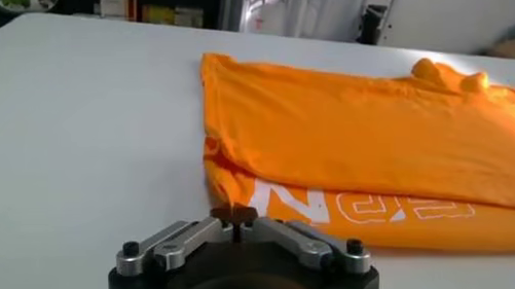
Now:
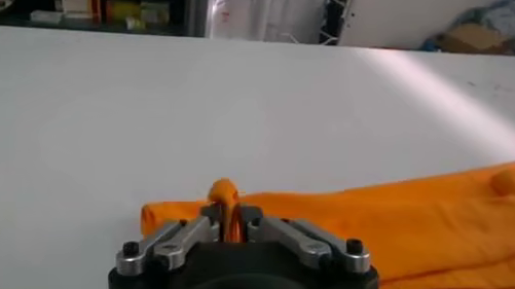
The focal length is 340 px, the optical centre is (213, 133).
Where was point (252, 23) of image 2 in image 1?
[285, 31]
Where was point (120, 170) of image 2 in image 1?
[151, 142]
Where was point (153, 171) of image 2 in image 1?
[184, 145]
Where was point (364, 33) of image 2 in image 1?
[401, 46]
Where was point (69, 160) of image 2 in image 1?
[101, 131]
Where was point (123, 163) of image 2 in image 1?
[154, 136]
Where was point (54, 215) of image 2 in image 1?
[84, 178]
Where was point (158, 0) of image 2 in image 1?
[192, 6]
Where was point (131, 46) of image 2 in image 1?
[166, 36]
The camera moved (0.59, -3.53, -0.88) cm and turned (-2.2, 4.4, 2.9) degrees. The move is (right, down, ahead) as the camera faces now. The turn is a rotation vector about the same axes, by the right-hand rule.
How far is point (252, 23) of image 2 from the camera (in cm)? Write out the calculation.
Same point in image 1: (285, 31)
Lens distortion: small
Without the rotation = (285, 31) rotated by (2.2, -4.4, -2.9) degrees = (253, 15)
Disparity in y = 15 − 23 = -8 px, too small to triangulate
Depth ≈ 159.8 cm
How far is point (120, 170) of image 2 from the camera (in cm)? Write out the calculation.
Same point in image 1: (151, 142)
Lens distortion: small
Without the rotation = (151, 142) rotated by (2.2, -4.4, -2.9) degrees = (124, 133)
Disparity in y = 133 − 170 = -37 px
Pixels from centre = 133 − 133 = 0 px
Depth = (focal length × move down − pixels from centre × move ahead) / disparity = (340 × (-3.53) − 0 × (-0.88)) / (-37) = (-1200.2 − 0) / (-37) = -1200.2 / (-37) = 32.4 cm
